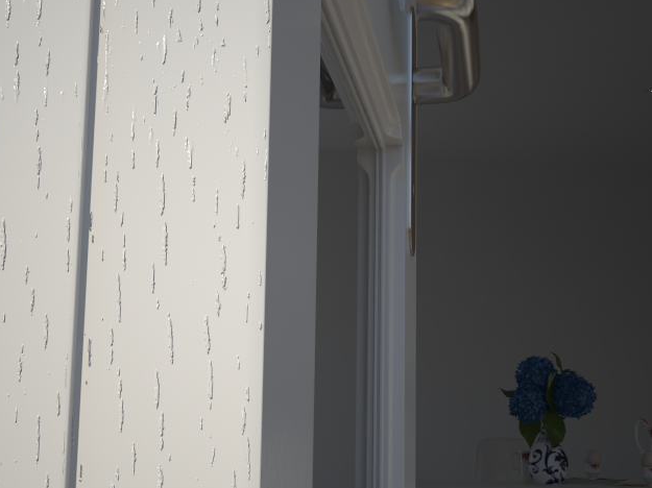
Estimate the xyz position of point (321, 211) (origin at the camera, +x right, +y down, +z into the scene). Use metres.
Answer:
(-0.03, -0.20, 5.65)

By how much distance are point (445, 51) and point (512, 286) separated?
5.17m

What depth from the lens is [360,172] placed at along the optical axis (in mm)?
747

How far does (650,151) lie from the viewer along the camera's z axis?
5720 millimetres

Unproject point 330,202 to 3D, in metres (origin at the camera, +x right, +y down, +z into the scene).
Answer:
(0.02, -0.25, 5.67)

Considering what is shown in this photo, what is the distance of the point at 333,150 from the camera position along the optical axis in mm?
5745

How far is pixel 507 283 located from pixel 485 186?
2.05 ft

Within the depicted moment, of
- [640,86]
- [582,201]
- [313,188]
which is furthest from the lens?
[582,201]

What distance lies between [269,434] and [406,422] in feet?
1.44

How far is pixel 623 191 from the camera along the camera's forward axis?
6.01 metres

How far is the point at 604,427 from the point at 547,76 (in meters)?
2.29

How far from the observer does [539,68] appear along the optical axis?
178 inches

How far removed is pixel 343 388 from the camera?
544 cm

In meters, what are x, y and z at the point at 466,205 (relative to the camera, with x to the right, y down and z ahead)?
(0.87, -0.23, 5.81)

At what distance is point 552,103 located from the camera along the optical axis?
196 inches

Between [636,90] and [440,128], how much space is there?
43.0 inches

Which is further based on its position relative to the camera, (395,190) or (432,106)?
(432,106)

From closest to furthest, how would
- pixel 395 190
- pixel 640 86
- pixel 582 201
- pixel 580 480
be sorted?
pixel 395 190
pixel 580 480
pixel 640 86
pixel 582 201

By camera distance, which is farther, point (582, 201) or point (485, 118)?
point (582, 201)

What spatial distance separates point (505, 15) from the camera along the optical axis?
4.00 meters

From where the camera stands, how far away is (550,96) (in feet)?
16.0

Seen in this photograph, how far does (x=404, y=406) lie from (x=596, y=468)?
89.5 inches
